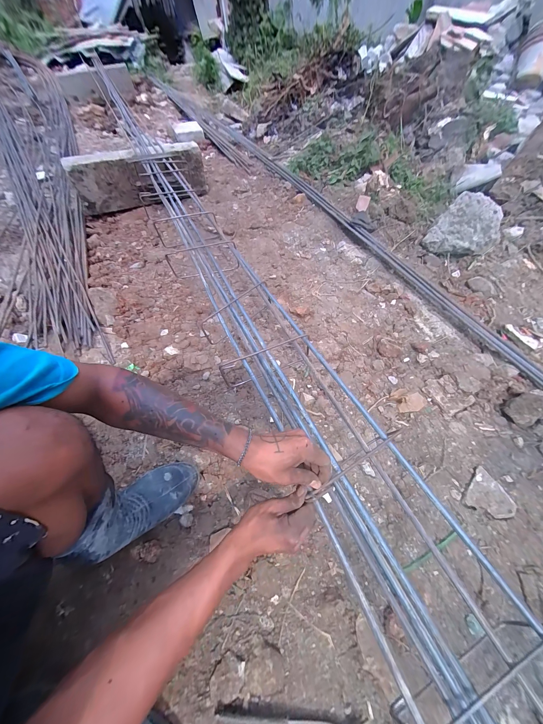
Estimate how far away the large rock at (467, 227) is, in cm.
101.3
